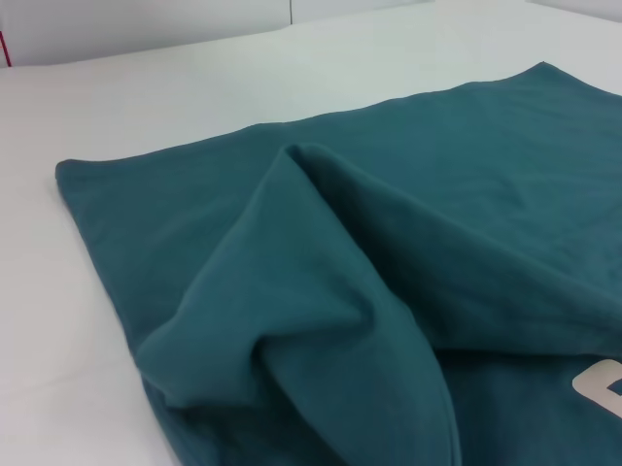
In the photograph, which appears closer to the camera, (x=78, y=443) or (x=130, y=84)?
(x=78, y=443)

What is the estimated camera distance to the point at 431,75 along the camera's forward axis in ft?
2.240

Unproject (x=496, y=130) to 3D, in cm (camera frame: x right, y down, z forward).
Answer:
(17.3, -9.7, 54.0)

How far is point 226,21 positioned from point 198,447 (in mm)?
707

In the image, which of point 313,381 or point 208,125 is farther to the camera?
point 208,125

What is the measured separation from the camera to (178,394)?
26.1 centimetres

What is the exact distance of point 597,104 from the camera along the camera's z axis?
58.3 centimetres

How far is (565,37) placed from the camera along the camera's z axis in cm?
79.6

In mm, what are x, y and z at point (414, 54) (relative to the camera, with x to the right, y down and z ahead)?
(138, -230, 751)

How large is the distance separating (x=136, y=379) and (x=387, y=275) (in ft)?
0.442

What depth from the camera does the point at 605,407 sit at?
272 millimetres

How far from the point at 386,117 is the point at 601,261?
0.265m

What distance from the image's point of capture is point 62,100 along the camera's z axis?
2.114 feet

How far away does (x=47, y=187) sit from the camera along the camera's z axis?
0.473 m

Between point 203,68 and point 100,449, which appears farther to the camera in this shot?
point 203,68

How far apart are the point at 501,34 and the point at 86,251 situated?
0.657m

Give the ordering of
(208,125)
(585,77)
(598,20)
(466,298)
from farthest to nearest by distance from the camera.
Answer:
(598,20), (585,77), (208,125), (466,298)

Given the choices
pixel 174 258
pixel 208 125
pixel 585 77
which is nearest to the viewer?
pixel 174 258

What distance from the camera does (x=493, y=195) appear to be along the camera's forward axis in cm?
44.0

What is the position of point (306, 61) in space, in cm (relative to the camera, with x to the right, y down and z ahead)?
(0.2, -21.9, 73.9)

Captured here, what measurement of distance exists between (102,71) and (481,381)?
2.002ft

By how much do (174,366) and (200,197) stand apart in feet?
0.712

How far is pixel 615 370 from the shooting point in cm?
29.1
